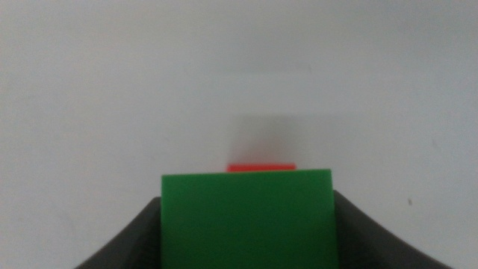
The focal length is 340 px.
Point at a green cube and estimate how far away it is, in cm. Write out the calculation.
Pixel: (249, 220)
Edges: (161, 219), (334, 219)
Size in the image = 334 - 161 = 173 px
Actual size ~ 5.3 cm
Depth = focal length * actual size / size in the image = 340 * 5.3 / 173 = 10.4 cm
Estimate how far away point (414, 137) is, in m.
0.31
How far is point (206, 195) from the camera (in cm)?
10.9
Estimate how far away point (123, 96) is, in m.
0.29
